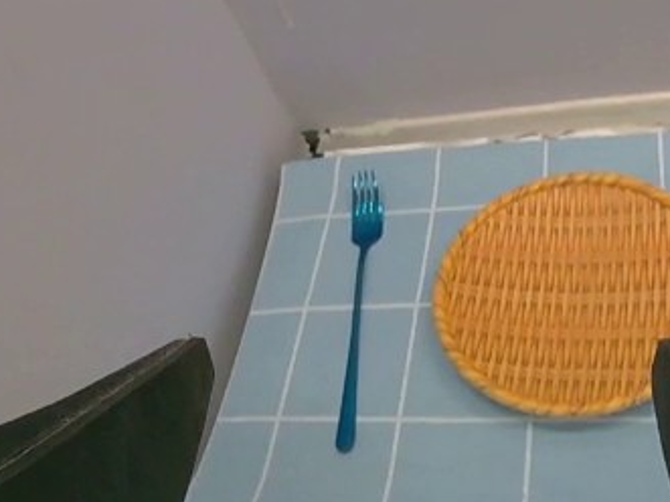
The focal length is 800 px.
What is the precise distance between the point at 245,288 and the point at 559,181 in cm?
24.3

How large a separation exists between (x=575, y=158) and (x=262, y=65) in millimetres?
263

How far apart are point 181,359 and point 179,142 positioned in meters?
0.42

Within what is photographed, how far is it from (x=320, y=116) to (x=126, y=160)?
23.1cm

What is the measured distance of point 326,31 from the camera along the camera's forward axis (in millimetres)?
616

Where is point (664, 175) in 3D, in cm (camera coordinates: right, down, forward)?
(22.8, -5.3, 52.4)

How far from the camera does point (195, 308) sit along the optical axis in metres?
0.56

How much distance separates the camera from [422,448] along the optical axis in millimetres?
471

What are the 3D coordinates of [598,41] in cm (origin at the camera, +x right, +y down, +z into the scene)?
(19.1, -15.4, 55.8)

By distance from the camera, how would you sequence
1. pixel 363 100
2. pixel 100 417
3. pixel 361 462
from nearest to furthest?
pixel 100 417, pixel 361 462, pixel 363 100

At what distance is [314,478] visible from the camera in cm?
48.5

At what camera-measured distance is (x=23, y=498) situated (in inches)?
3.72

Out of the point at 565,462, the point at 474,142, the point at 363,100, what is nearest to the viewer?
the point at 565,462

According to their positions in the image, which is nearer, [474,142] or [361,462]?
[361,462]

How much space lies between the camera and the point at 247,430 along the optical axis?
0.53 metres

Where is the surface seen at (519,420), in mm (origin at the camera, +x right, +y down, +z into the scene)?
(109, 100, 458)

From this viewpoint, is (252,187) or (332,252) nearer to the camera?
(332,252)

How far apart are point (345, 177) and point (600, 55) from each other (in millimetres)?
216

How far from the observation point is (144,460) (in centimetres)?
12.8

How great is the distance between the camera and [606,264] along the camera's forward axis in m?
0.49

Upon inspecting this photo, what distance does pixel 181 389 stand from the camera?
0.14 meters

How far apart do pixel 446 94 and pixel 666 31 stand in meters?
0.18

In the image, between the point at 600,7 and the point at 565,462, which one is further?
the point at 600,7
